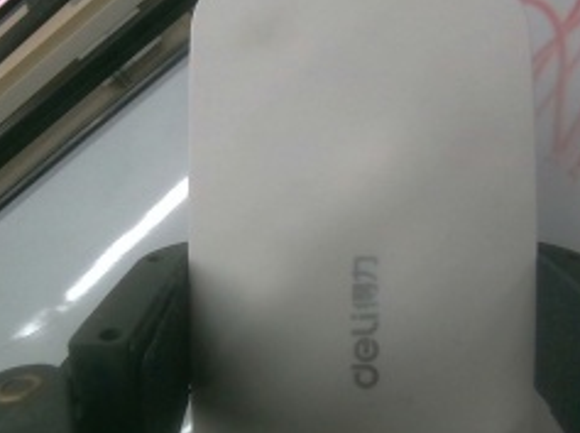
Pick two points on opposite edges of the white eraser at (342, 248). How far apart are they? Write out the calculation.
Real span ≈ 6.1 cm
Edge pixels: (189, 248), (534, 248)
Span in pixels = 534 − 189 = 345 px
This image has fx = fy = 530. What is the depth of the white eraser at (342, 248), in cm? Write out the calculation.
Distance from the camera = focal length × real span / span in pixels = 530 × 6.1 / 345 = 9.4 cm
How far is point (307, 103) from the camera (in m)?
0.09
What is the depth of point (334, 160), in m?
0.09
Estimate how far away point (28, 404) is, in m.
0.06
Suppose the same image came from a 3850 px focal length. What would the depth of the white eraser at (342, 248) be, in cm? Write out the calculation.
Distance from the camera = focal length × real span / span in pixels = 3850 × 6.1 / 345 = 68.1 cm
